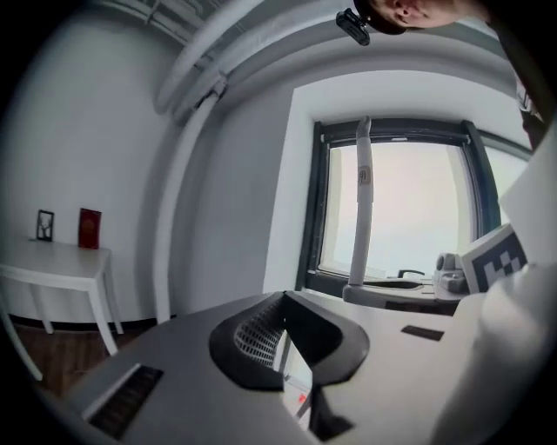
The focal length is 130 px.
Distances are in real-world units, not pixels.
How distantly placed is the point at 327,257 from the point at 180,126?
1647 millimetres

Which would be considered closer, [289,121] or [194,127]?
[289,121]

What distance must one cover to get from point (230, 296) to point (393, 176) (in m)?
0.938

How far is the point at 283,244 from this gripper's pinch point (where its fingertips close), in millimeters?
367

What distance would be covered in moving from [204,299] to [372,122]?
4.419 feet

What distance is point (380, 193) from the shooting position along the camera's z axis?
21.13 inches

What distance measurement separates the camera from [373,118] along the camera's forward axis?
507 millimetres

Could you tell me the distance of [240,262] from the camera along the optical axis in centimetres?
47.7

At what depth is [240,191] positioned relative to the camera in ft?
1.735

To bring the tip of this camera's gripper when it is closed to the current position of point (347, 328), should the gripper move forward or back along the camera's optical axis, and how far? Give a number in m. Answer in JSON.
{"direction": "back", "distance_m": 0.061}

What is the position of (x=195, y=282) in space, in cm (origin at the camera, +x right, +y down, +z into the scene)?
(-54.2, 37.1, 70.8)

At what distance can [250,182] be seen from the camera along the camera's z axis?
1.649ft

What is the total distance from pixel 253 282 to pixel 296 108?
0.759 meters

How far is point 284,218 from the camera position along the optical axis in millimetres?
467

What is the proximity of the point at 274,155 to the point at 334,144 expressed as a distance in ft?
1.336

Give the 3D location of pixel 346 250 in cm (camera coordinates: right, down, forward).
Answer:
(32.5, 12.9, 60.3)

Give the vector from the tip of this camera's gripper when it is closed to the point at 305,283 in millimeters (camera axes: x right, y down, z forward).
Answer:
(110, 235, 492)

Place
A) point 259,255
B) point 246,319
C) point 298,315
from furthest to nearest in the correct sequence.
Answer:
point 259,255 → point 298,315 → point 246,319

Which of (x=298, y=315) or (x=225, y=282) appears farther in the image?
(x=225, y=282)

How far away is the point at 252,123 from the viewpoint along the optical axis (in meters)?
0.574

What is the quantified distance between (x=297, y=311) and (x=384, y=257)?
2.056ft

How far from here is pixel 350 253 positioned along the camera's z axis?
59.2 centimetres

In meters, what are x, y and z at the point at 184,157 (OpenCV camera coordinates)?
(-0.573, -0.402, 0.633)

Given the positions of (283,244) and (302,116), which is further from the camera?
(302,116)

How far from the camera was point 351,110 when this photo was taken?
1.700ft

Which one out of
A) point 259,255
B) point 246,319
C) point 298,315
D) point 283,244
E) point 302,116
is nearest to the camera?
point 246,319

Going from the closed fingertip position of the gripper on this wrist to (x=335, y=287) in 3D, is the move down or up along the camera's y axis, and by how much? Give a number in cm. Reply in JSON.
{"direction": "down", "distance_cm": 23.1}
